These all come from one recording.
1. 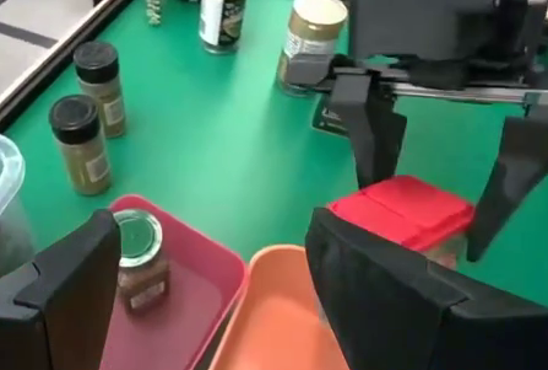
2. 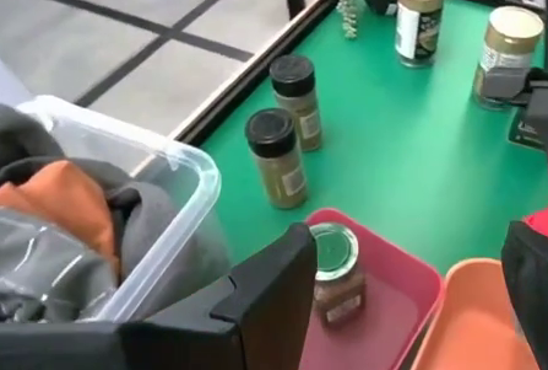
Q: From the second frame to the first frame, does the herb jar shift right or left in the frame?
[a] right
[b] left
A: b
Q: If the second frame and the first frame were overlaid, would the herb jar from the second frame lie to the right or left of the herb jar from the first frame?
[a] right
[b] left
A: a
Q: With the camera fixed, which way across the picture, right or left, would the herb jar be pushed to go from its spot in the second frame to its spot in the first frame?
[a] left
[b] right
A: a
